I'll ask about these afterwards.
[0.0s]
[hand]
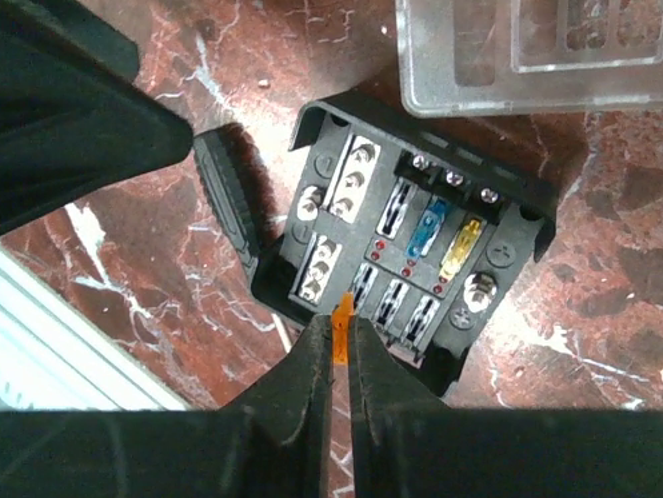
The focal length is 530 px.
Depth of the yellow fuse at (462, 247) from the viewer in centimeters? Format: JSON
{"value_cm": 17.1}
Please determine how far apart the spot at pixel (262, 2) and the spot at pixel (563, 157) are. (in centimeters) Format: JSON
{"value_cm": 12.1}
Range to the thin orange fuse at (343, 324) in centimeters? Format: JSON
{"value_cm": 13.1}
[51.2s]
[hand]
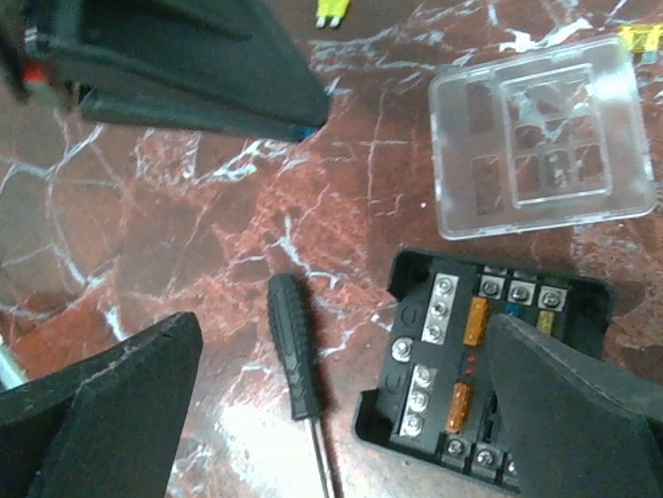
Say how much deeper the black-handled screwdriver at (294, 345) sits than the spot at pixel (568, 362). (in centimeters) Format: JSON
{"value_cm": 15.3}
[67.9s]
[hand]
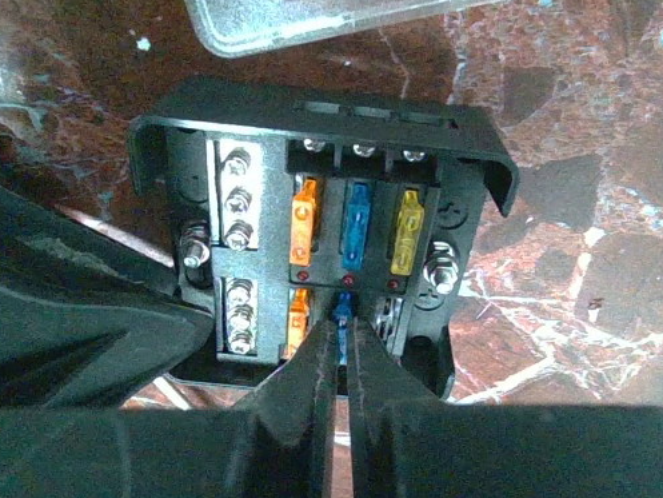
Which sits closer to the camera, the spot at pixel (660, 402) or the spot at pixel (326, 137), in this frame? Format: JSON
{"value": "spot at pixel (326, 137)"}
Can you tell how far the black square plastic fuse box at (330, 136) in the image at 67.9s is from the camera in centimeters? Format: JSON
{"value_cm": 11.3}
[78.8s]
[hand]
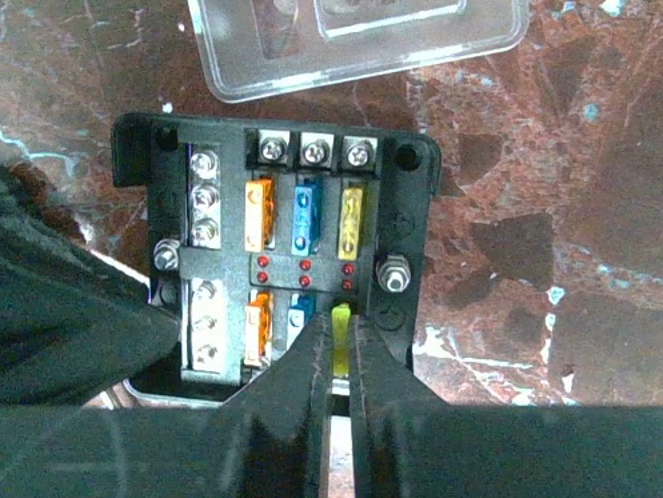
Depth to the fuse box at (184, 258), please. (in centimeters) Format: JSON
{"value_cm": 15.2}
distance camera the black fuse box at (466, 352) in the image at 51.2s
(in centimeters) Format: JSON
{"value_cm": 20.9}
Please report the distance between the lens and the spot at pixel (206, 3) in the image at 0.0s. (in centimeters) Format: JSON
{"value_cm": 20.2}
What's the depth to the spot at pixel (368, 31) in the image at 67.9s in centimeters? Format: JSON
{"value_cm": 13.1}
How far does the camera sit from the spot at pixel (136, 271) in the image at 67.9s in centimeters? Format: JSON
{"value_cm": 15.0}
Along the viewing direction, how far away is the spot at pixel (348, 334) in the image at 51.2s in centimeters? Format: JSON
{"value_cm": 25.9}
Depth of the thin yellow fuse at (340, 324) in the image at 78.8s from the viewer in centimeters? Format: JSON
{"value_cm": 13.4}
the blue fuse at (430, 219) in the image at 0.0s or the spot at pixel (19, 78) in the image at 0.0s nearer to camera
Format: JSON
{"value": "spot at pixel (19, 78) in the image at 0.0s"}
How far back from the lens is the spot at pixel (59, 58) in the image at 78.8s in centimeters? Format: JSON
{"value_cm": 17.0}
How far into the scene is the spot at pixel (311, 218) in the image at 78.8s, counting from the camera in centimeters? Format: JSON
{"value_cm": 14.1}
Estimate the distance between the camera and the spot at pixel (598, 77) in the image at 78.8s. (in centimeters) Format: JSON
{"value_cm": 15.3}
